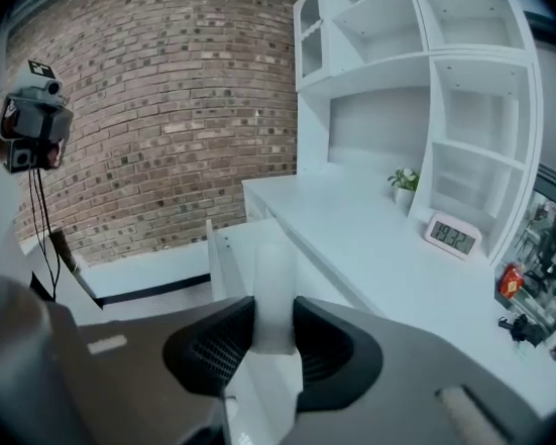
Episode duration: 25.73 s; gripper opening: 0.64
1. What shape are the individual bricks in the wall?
Rectangular
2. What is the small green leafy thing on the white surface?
It is a small plant in a white pot.
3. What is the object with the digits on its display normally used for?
Telling the time
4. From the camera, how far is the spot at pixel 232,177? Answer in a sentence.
It's roughly 0.95m from the lens.
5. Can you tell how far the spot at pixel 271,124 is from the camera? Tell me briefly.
Somewhere near 0.90m.
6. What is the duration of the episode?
The episode duration is 25.73 s.
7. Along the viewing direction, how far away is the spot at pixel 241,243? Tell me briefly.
Depth: 0.51m.
